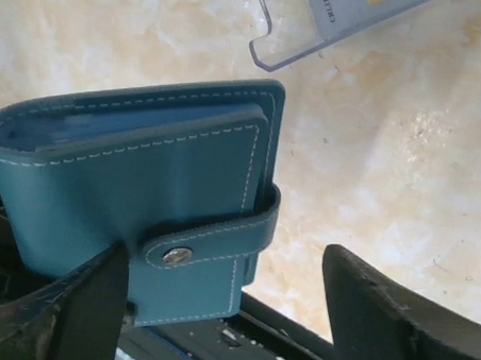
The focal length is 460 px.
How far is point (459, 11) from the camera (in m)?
0.193
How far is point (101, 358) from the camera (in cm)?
11.6
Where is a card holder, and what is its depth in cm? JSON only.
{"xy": [135, 167], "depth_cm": 11.6}
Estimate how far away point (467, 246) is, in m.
0.230
